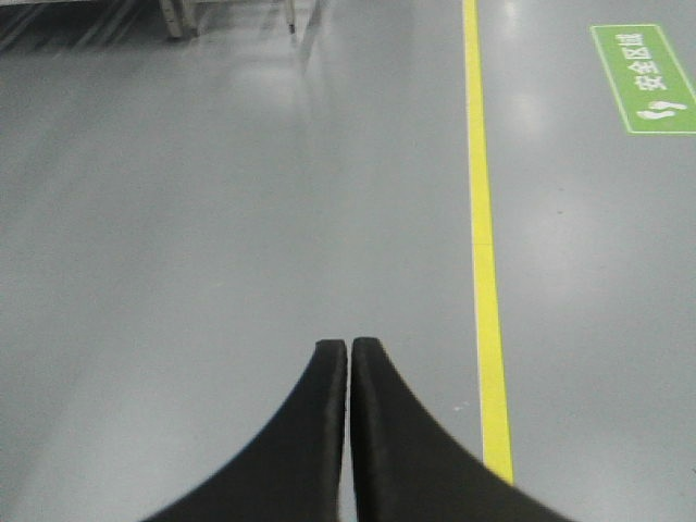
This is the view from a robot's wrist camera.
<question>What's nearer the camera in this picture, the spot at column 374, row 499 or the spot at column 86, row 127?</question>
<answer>The spot at column 374, row 499</answer>
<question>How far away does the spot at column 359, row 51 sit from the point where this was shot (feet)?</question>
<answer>Roughly 7.5 feet</answer>
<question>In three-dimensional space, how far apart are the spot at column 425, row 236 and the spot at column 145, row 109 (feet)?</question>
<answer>Roughly 4.2 feet</answer>
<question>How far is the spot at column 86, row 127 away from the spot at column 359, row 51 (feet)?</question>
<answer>Roughly 3.7 feet</answer>
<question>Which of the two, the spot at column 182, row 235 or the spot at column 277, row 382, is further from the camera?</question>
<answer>The spot at column 182, row 235</answer>
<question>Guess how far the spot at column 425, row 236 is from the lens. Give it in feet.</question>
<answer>Roughly 5.0 feet</answer>
